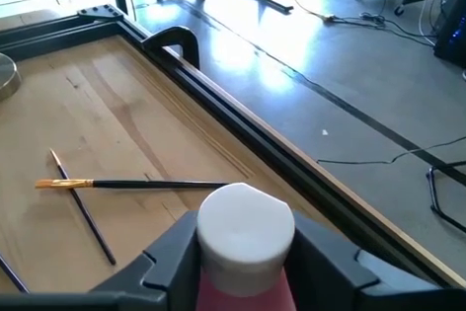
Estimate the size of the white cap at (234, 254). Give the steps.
Real size: about 3.1 cm
Edges: (222, 292), (257, 190)
Size in the image = sqrt((257 - 222)^2 + (292 - 190)^2) = 108 px
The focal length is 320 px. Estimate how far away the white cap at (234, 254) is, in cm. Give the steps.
Distance from the camera = focal length * real size / size in the image = 320 * 3.1 / 108 = 9.2 cm
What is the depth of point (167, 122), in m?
0.374
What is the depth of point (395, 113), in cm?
179.5
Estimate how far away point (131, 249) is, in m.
0.261
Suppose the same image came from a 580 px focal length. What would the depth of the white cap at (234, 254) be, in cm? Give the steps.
Distance from the camera = focal length * real size / size in the image = 580 * 3.1 / 108 = 16.6 cm
